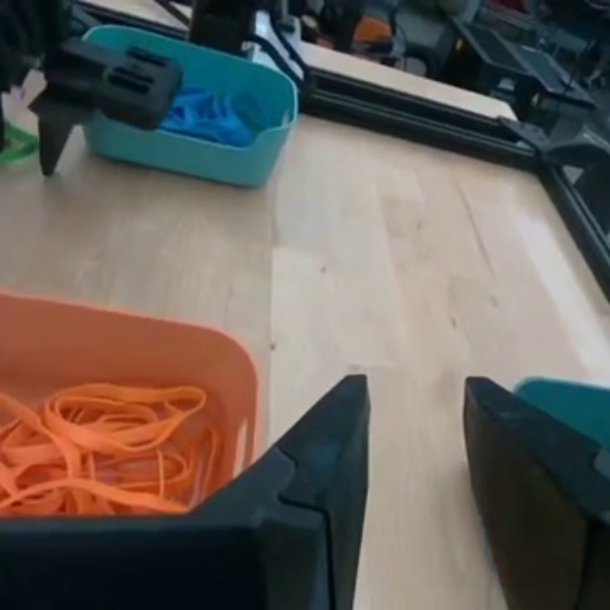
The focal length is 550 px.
How far must the end effector move forward until its tips are level with the turquoise-blue basket at 197,126? Answer in a sentence. That'd be 33.5 centimetres.
How far must the end effector move forward until its tips are level with the orange basket at 26,443? Answer in a sentence. That'd be 9.2 centimetres.
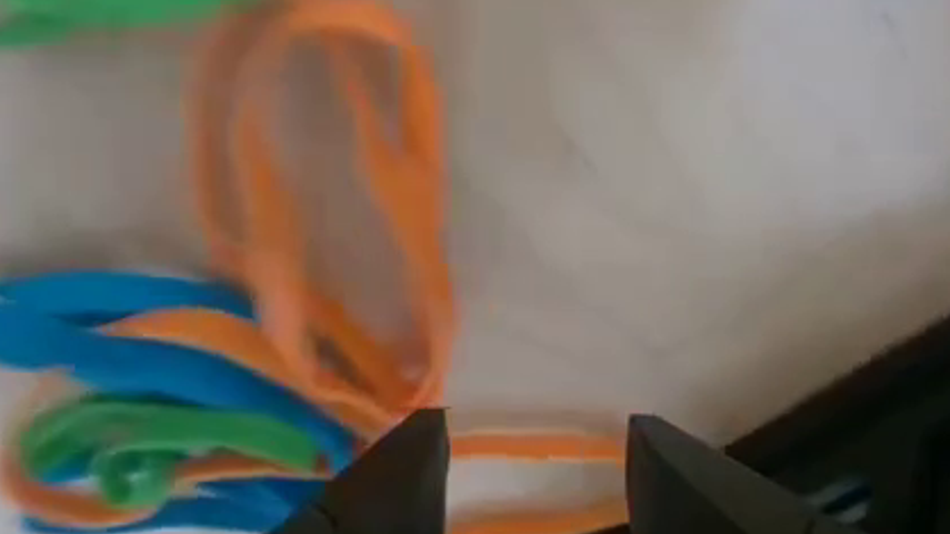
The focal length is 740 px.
How far must the end effector move forward until its tips are level with the black frame rail at 926,391? Answer in a sentence. That'd be 3.1 centimetres.
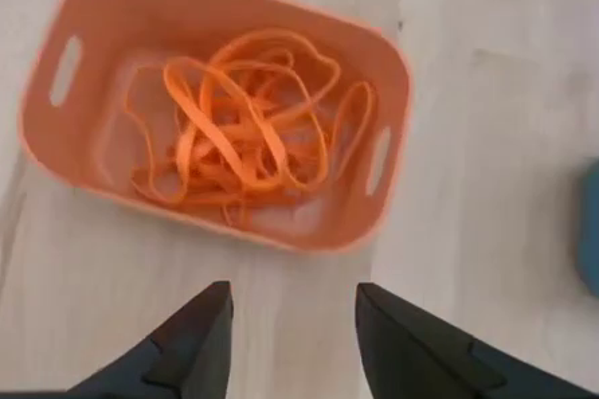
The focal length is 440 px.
How far must the end effector move forward until its tips are level with the orange basket at 212,112? Answer in a sentence. That'd be 12.4 centimetres.
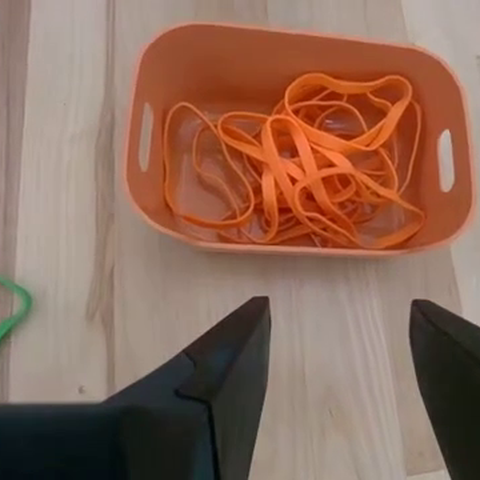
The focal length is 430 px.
How far must the end effector move forward until its tips are level with the orange basket at 300,140? Answer in a sentence. That'd be 12.3 centimetres.
